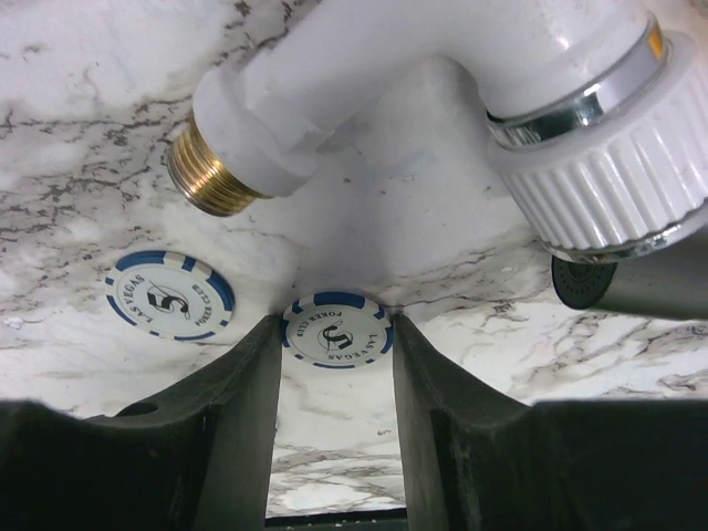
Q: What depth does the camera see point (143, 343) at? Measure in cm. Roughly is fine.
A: 16 centimeters from the camera.
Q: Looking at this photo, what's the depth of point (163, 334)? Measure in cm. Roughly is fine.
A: Point (163, 334) sits about 16 centimeters away.
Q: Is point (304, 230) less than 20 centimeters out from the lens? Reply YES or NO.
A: YES.
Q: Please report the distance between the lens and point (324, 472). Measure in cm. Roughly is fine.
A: I'd say 24 centimeters.
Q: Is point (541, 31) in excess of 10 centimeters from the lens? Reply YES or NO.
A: NO.
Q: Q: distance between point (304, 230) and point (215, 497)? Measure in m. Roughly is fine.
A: It's about 0.07 meters.
